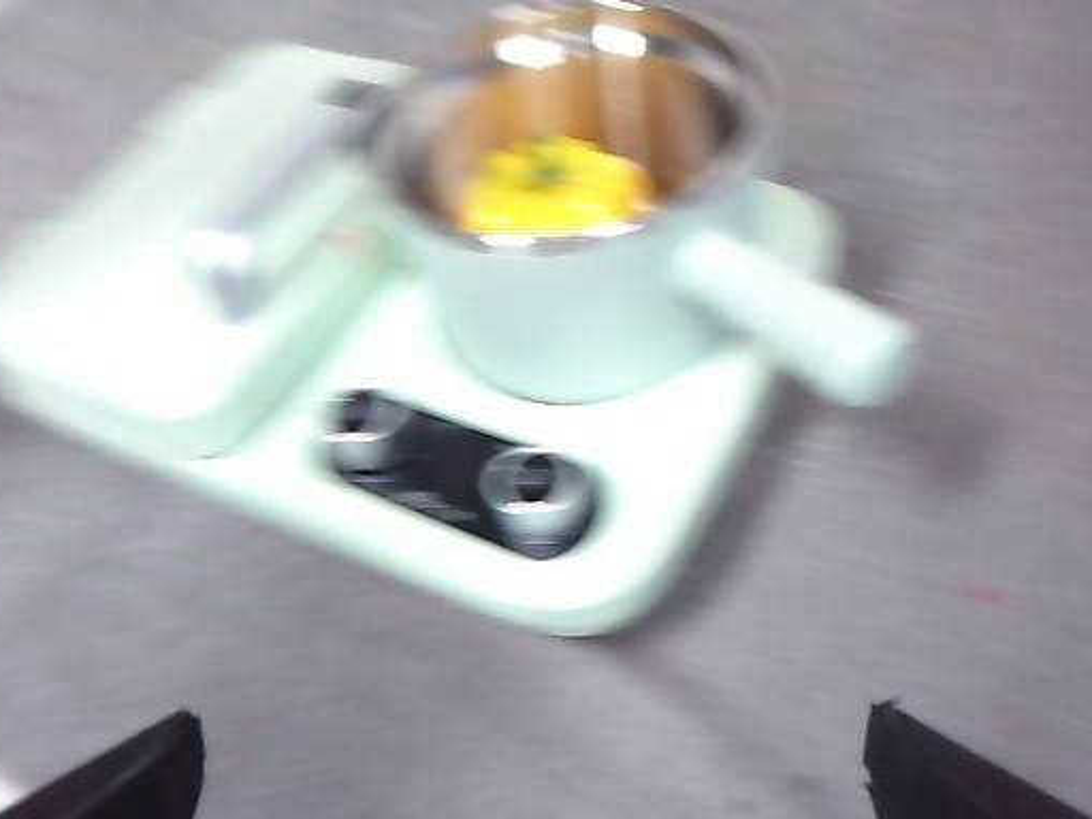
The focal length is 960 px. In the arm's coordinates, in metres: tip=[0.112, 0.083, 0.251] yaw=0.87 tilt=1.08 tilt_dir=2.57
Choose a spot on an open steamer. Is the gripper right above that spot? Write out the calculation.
Open steamer: pixel (579, 237)
Going straight down, the gripper lands: below the image
Offset right in the image ≈ -0.004 m
Offset up in the image ≈ 0.231 m
Image right, in the arm's axes = (cos(yaw), sin(yaw)) = (cos(0.87), sin(0.87)) = (0.645, 0.764)
Image up, in the arm's axes = (-sin(yaw), cos(yaw)) = (-0.764, 0.645)
Move = offset right × image right + offset up × image up = -0.004 × (0.645, 0.764) + 0.231 × (-0.764, 0.645) = (-0.179, 0.146) m
Goal = tip + move = (0.112, 0.083) + (-0.179, 0.146) = (-0.067, 0.229) m
Length of the move = √((-0.179)² + 0.146²) = 0.231 m
Lined up (within 0.02 m)? 0.231 ≥ 0.02, so no
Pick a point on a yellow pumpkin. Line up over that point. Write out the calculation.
Yellow pumpkin: pixel (555, 186)
Going straight down, the gripper lands: below the image
Offset right in the image ≈ -0.017 m
Offset up in the image ≈ 0.312 m
Image right, in the arm's axes = (cos(yaw), sin(yaw)) = (cos(0.87), sin(0.87)) = (0.645, 0.764)
Image up, in the arm's axes = (-sin(yaw), cos(yaw)) = (-0.764, 0.645)
Move = offset right × image right + offset up × image up = -0.017 × (0.645, 0.764) + 0.312 × (-0.764, 0.645) = (-0.249, 0.188) m
Goal = tip + move = (0.112, 0.083) + (-0.249, 0.188) = (-0.137, 0.271) m
Length of the move = √((-0.249)² + 0.188²) = 0.312 m
Lined up before the move (within 0.02 m)? 0.312 ≥ 0.02, so no
